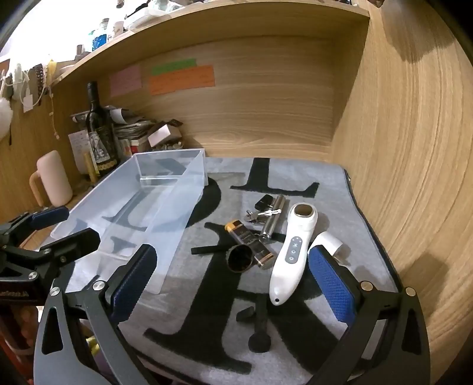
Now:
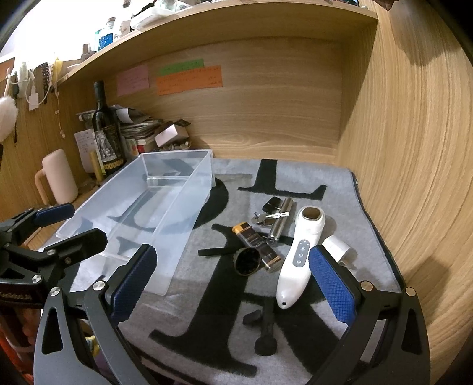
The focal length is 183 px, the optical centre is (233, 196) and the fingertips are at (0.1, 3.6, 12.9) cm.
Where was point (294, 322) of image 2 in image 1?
[288, 318]
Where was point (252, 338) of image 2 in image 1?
[246, 334]
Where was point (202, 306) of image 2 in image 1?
[196, 304]
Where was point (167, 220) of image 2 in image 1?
[160, 219]
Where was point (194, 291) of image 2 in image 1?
[187, 288]
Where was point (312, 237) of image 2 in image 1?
[304, 234]
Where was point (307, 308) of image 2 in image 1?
[301, 304]
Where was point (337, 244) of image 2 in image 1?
[330, 240]
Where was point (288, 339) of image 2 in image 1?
[282, 335]
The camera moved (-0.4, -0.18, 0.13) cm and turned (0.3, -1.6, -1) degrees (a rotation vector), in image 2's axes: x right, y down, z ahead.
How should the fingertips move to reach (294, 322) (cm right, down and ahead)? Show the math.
Match in image 1: (288, 318)
Lens distortion: too large to triangulate
Depth by eye ≈ 12.7 cm
Right of the camera ≈ 5.4 cm
Down from the camera ≈ 11.2 cm
Offset = (right, down, depth) - fingertips = (5.4, 11.2, 12.7) - (0.1, 3.6, 12.9) = (5.3, 7.6, -0.2) cm
If I closed now, would that point be between the fingertips? no
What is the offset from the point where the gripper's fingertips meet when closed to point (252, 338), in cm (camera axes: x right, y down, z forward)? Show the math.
Match in image 1: (246, 334)
Lens distortion: too large to triangulate
Depth by eye ≈ 12.0 cm
Right of the camera ≈ 1.6 cm
Down from the camera ≈ 12.0 cm
Offset = (right, down, depth) - fingertips = (1.6, 12.0, 12.0) - (0.1, 3.6, 12.9) = (1.5, 8.4, -0.9) cm
If I closed now, would that point be between the fingertips? no
